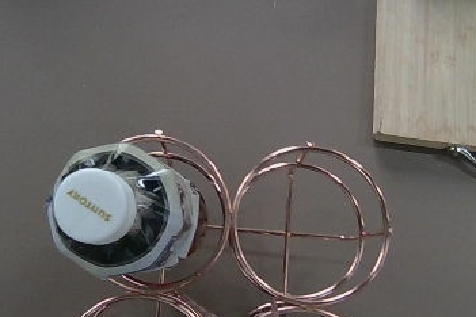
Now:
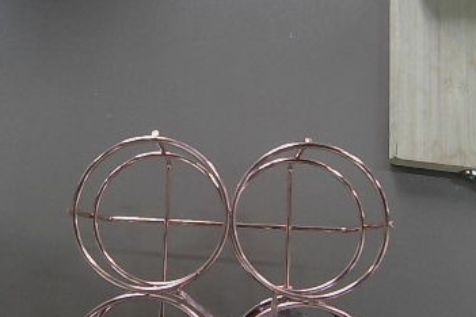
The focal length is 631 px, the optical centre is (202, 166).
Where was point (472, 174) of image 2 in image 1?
[457, 150]
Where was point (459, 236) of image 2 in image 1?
[442, 214]
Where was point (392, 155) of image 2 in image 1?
[376, 130]
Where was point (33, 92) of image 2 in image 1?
[4, 60]
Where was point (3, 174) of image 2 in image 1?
out of view
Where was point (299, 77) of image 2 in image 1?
[282, 49]
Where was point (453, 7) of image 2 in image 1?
out of view
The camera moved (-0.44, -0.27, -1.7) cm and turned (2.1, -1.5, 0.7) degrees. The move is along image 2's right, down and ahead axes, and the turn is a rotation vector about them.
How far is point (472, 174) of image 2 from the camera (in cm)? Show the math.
Same point in image 1: (457, 150)
Lens distortion: small
Without the rotation = (457, 150) rotated by (-2.1, 1.5, -0.7) degrees = (476, 170)
Shift in x = 476 − 472 = 4 px, too small to triangulate
Depth by eye ≈ 52.2 cm
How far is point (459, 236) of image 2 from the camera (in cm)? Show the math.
Same point in image 1: (442, 214)
Lens distortion: small
Without the rotation = (442, 214) rotated by (-2.1, 1.5, -0.7) degrees = (463, 235)
Shift in x = 463 − 459 = 4 px, too small to triangulate
Depth by eye ≈ 51.4 cm
